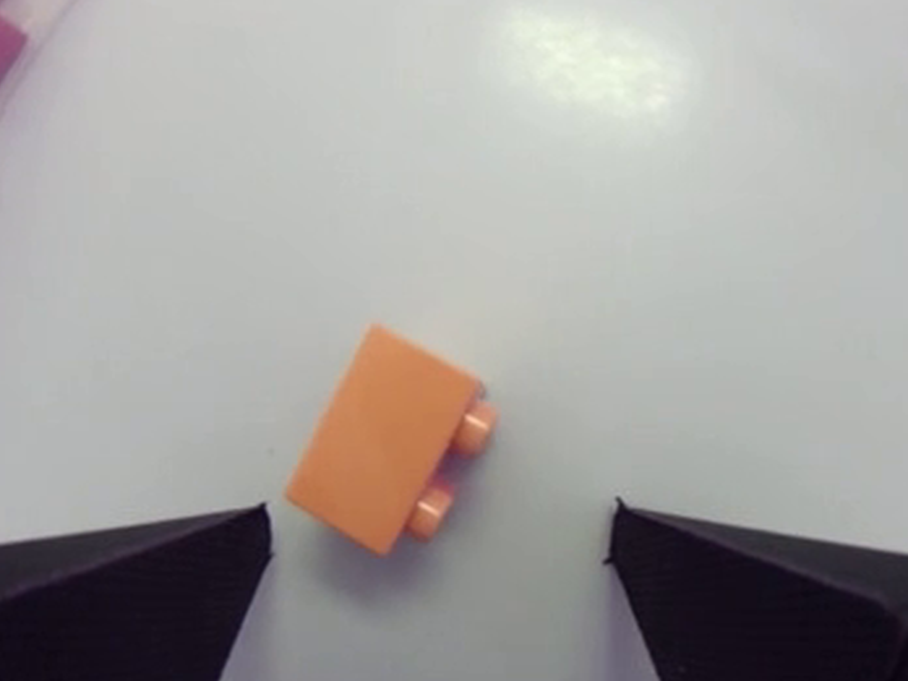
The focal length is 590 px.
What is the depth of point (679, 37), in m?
0.117
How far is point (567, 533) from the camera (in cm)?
11.4
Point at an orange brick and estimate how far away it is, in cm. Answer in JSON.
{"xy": [387, 439], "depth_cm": 9.2}
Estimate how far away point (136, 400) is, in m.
0.126
